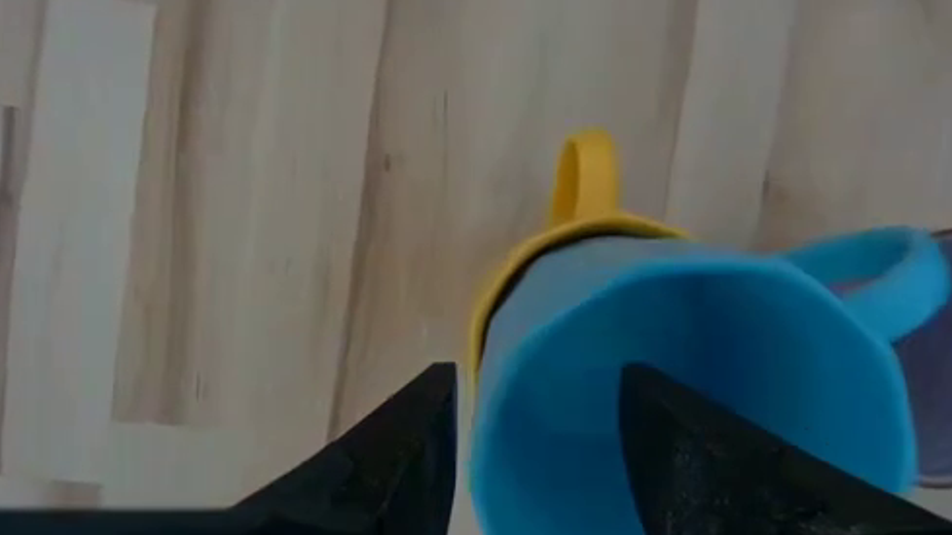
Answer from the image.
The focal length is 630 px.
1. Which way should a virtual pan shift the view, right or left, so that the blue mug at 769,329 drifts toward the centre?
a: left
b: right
b: right
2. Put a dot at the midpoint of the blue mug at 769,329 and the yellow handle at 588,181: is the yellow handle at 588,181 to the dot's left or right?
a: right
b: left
b: left
